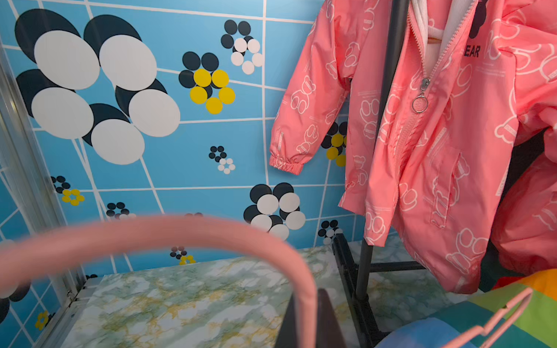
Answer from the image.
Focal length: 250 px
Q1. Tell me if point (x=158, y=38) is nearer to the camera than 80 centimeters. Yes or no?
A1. yes

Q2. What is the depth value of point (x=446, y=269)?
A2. Point (x=446, y=269) sits about 33.9 centimeters away.

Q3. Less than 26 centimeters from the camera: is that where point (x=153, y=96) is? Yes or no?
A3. no

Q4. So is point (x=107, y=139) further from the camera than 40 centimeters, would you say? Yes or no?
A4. yes

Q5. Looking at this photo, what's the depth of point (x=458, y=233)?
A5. 30.2 centimeters, roughly.

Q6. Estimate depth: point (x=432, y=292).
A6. Looks like 55.8 centimeters.

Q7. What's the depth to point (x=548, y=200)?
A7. Somewhere near 23.5 centimeters.

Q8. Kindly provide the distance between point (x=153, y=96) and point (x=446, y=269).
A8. The distance is about 58.5 centimeters.

